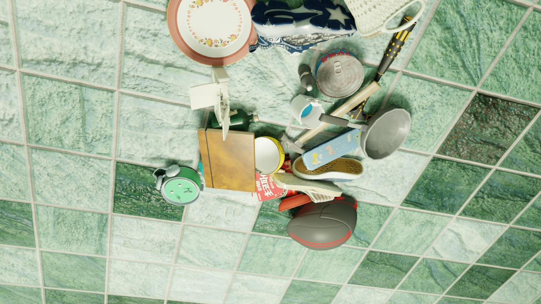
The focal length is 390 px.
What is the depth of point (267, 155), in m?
1.153
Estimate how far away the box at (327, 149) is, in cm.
118.0
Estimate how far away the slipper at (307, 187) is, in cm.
123.6
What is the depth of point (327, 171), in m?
1.219
